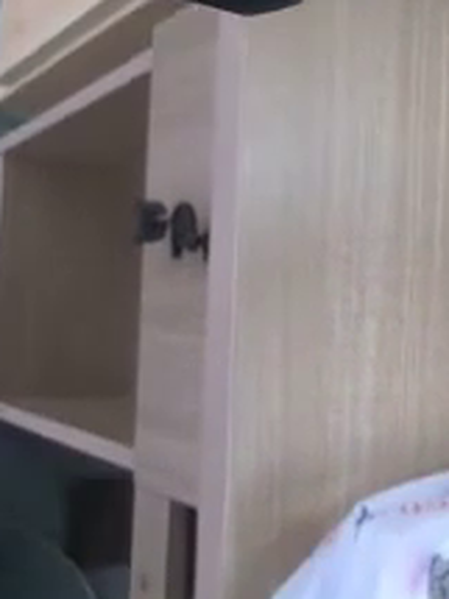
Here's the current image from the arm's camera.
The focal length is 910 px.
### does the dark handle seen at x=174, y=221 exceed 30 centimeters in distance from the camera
yes

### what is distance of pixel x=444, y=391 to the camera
about 51.9 centimeters

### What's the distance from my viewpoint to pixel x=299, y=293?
about 47.0 centimeters

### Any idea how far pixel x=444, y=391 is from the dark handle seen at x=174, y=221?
about 17.9 centimeters

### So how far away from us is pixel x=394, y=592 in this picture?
about 39.3 centimeters

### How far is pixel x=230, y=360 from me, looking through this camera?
about 45.3 centimeters

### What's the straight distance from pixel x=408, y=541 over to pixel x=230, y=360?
about 11.9 centimeters

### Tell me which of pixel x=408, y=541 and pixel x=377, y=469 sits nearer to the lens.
pixel x=408, y=541

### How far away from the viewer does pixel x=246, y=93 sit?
about 45.3 centimeters

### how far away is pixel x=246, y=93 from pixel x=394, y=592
about 24.1 centimeters

